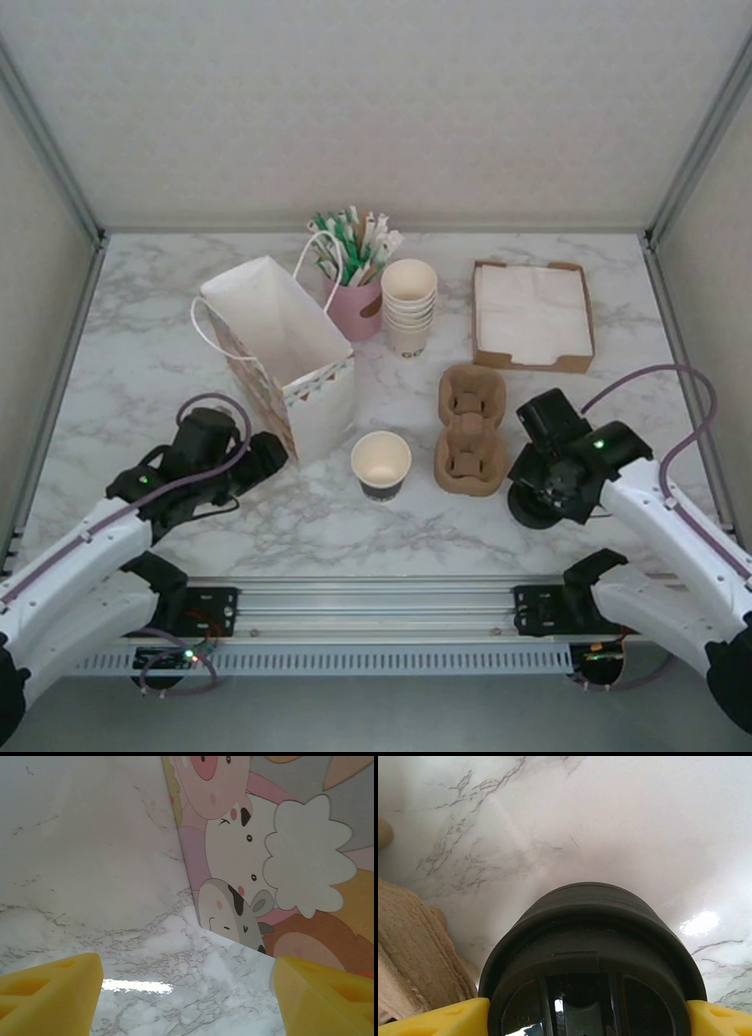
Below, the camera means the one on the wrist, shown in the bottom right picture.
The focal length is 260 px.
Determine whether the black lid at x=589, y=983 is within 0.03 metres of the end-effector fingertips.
yes
